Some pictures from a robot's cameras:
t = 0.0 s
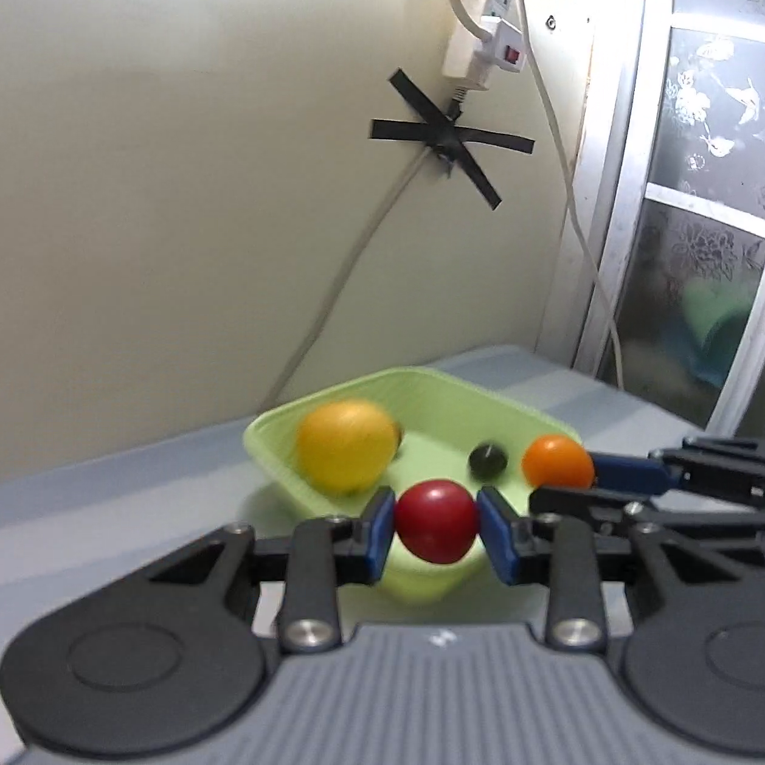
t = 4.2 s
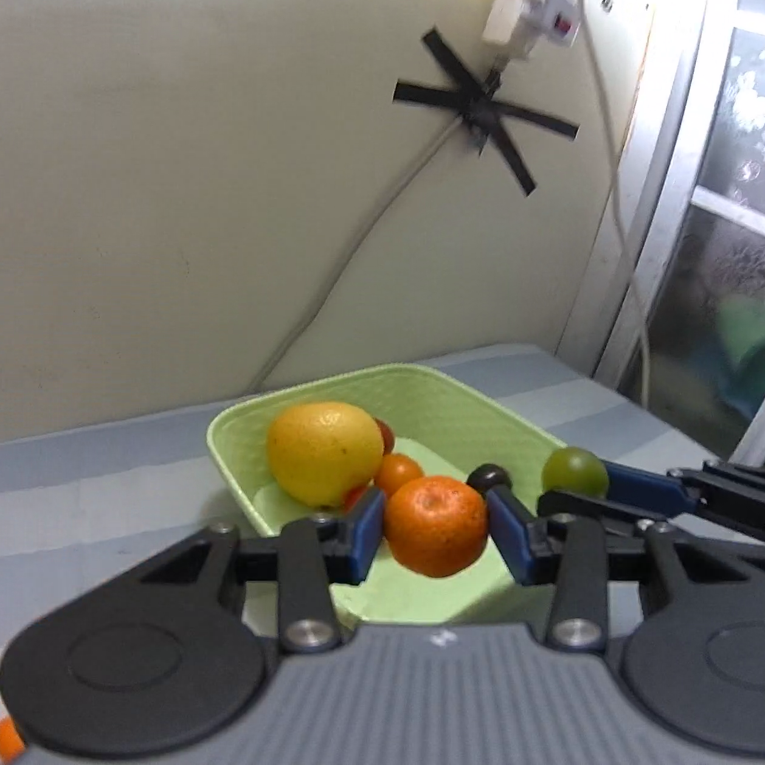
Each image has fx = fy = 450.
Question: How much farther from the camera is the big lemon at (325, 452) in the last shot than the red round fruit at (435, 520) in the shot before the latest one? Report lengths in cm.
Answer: 8.4 centimetres

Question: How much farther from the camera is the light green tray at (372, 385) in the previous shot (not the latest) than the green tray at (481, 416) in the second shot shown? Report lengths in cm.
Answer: 5.2 centimetres

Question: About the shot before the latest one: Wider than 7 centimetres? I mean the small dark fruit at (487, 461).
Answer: Nope

